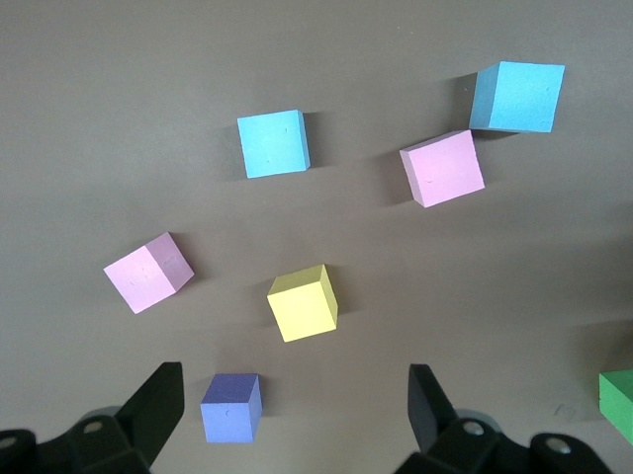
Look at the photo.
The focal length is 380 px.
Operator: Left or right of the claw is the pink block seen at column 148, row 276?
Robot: left
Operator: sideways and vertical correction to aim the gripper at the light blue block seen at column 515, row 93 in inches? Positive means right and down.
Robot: [7.6, -7.2]
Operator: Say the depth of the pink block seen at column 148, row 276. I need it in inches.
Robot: 16.8
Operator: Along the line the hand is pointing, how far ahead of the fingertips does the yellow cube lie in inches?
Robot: 10.1
